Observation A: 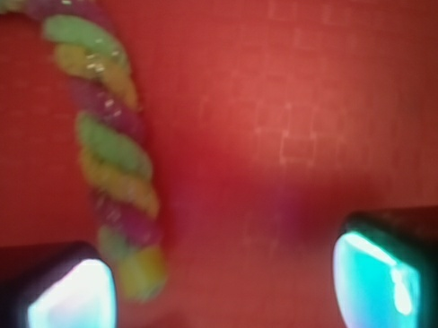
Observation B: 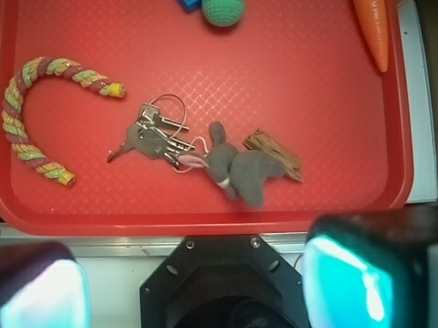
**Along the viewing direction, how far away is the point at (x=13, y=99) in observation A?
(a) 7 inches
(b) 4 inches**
b

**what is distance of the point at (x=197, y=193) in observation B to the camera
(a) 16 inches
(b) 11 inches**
b

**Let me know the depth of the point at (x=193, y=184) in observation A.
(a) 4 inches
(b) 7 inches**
a

